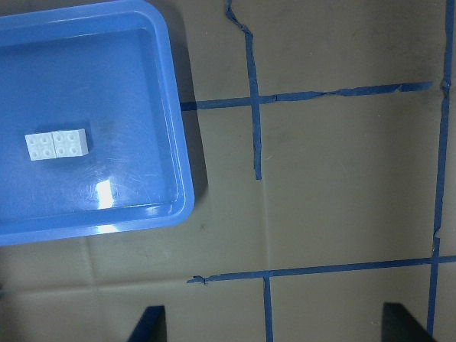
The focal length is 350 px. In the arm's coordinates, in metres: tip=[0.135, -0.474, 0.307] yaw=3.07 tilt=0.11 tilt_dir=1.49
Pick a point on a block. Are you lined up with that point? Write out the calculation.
Block: pixel (39, 143)
Going straight down, the gripper lands at: (255, 180)
Offset right in the image ≈ -0.265 m
Offset up in the image ≈ 0.054 m
Image right, in the arm's axes = (cos(yaw), sin(yaw)) = (cos(3.07), sin(3.07)) = (-0.997, 0.072)
Image up, in the arm's axes = (-sin(yaw), cos(yaw)) = (-0.072, -0.997)
Move = offset right × image right + offset up × image up = -0.265 × (-0.997, 0.072) + 0.054 × (-0.072, -0.997) = (0.260, -0.073) m
Goal = tip + move = (0.135, -0.474) + (0.260, -0.073) = (0.395, -0.547) m
Length of the move = √(0.260² + (-0.073)²) = 0.270 m
Lined up (within 0.02 m)? 0.270 ≥ 0.02, so no
